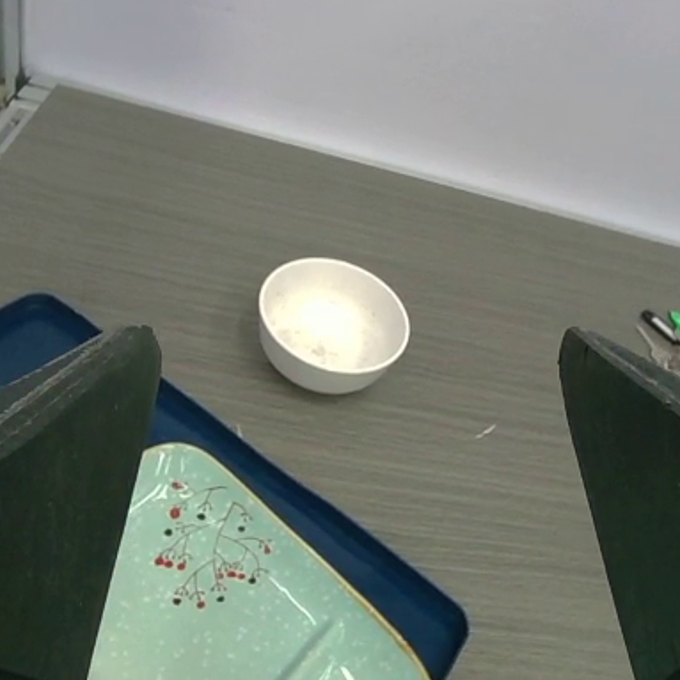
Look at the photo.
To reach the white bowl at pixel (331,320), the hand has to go left.
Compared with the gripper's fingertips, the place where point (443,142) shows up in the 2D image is higher.
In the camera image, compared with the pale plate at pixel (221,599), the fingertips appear higher.
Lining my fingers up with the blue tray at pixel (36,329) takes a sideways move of 224 millimetres left.
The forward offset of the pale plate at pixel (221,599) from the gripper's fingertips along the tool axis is 16 millimetres.
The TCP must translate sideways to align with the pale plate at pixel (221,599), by 78 millimetres left.
